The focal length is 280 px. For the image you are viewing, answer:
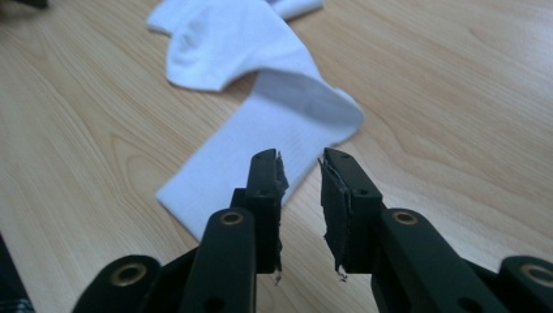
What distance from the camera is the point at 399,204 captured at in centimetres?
16.3

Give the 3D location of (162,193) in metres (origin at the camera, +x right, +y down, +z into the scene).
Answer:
(-0.077, 0.025, 0.191)

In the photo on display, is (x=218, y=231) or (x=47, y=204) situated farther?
(x=47, y=204)

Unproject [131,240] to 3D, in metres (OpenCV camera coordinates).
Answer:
(-0.093, 0.054, 0.181)

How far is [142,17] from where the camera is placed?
28.1cm

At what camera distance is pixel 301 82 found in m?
0.198

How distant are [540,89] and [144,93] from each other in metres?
0.282

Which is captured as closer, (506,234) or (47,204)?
(506,234)

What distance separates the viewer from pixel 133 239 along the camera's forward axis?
0.181 meters

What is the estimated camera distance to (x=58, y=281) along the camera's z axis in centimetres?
17.8

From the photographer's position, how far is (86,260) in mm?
181

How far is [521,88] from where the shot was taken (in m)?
0.179

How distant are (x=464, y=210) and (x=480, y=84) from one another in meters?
0.089

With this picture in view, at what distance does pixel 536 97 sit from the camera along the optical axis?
0.175 meters

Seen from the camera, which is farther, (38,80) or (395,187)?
(38,80)

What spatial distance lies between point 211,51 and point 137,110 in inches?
3.08

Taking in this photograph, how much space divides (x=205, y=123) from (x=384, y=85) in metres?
0.131

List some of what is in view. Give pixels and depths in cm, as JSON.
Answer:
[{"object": "white sock", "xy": [261, 131], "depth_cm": 19.9}]
